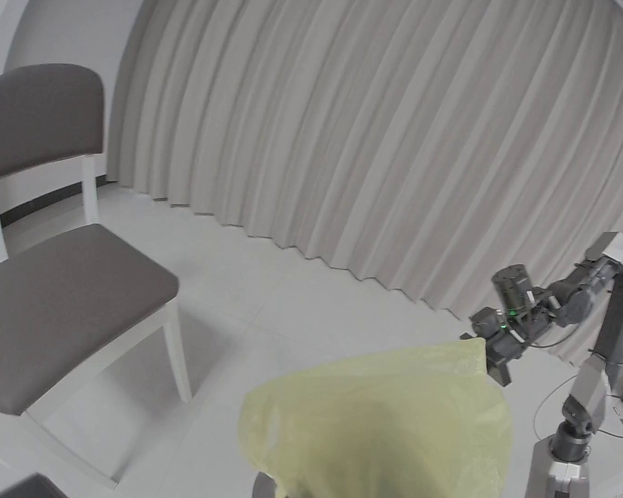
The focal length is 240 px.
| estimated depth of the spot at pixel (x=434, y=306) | 1.45 m |
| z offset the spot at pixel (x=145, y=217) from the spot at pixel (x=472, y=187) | 0.32 m |
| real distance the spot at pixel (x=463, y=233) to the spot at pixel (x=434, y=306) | 0.54 m |
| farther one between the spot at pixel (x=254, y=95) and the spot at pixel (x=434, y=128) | the spot at pixel (x=254, y=95) |
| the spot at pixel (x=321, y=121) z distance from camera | 1.27 m |
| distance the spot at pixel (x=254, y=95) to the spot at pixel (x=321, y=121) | 0.43 m |
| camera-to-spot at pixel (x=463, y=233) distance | 1.25 m |
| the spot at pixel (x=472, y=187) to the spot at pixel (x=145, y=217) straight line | 2.00 m |
